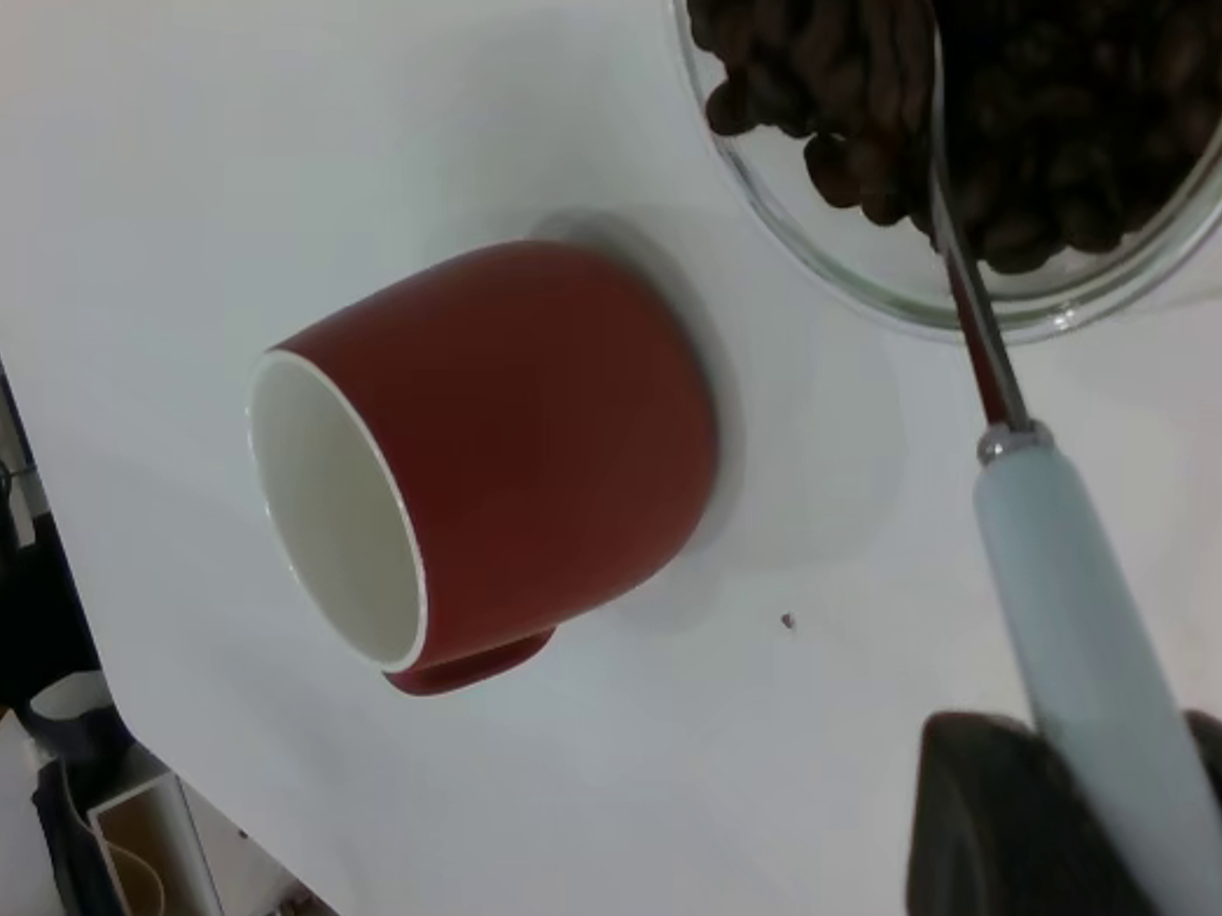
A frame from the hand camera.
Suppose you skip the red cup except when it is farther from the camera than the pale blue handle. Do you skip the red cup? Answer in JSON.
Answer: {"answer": "no"}
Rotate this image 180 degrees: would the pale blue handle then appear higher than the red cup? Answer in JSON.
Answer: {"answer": "yes"}
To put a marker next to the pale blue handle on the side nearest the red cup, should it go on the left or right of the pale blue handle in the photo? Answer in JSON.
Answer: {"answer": "left"}
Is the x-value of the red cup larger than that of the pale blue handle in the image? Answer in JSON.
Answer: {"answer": "no"}
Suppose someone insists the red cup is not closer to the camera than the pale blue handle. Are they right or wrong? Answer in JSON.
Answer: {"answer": "right"}
